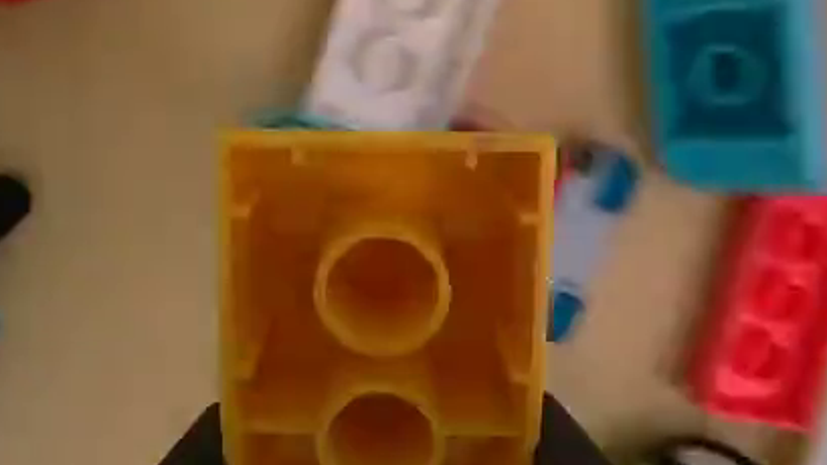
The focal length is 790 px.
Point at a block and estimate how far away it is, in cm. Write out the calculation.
Location: (385, 257)
Edges: (223, 382), (542, 382)
Size in pixels = 542 - 223 = 319 px
Real size ≈ 3.0 cm
Depth = focal length · real size / size in pixels = 790 · 3.0 / 319 = 7.4 cm
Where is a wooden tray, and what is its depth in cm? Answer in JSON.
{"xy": [98, 87], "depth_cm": 17.5}
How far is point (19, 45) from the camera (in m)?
0.171
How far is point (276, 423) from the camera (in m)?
0.074
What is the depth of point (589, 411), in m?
0.209
